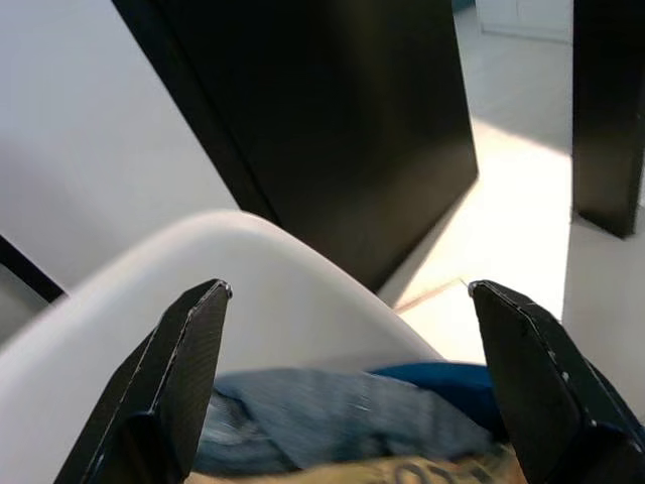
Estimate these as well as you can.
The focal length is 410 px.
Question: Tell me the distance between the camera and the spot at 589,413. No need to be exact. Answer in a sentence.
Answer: I'd estimate 7cm.

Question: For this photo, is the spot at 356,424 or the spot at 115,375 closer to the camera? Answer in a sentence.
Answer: The spot at 115,375 is closer to the camera.

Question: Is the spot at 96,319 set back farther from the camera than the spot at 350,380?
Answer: Yes

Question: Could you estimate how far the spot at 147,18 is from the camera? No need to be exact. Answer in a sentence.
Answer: Its depth is about 56cm.

